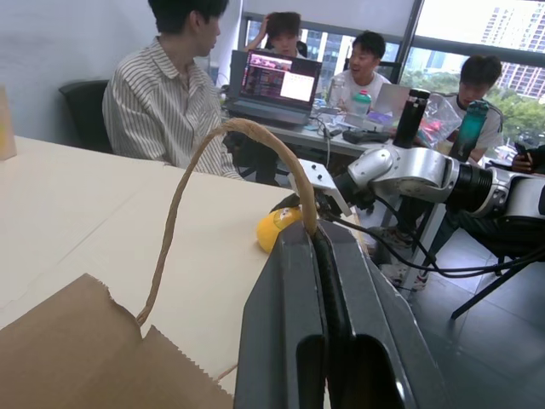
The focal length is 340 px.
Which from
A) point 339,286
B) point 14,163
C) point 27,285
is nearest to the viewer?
point 339,286

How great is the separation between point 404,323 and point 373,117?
1162 millimetres

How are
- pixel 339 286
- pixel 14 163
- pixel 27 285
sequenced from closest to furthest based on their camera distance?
pixel 339 286 < pixel 27 285 < pixel 14 163

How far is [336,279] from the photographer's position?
67mm

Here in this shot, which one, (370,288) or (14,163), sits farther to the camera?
(14,163)

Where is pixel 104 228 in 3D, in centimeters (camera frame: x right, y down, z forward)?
(-25.1, 3.3, 49.4)

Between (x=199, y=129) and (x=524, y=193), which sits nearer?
(x=524, y=193)

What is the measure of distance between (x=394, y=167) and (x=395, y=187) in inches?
1.02

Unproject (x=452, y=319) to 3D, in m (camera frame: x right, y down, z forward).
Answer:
(0.744, 0.468, 1.365)

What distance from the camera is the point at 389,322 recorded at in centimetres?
6.1

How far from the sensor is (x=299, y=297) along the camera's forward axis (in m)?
0.063

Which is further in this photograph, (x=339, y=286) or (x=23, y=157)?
(x=23, y=157)

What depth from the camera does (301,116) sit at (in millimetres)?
1079

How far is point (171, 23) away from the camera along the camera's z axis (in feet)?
2.900

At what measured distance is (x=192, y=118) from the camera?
0.968 metres

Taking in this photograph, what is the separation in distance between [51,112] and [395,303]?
1144 mm

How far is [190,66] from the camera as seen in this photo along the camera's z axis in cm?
95.7

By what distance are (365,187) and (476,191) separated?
5.08 inches

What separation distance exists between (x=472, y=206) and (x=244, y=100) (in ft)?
2.903

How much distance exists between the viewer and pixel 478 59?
1.138 metres

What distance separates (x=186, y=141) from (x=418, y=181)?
0.722 metres

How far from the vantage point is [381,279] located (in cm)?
7.0

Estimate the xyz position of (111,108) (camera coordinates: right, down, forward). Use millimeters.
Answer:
(-417, -256, 856)
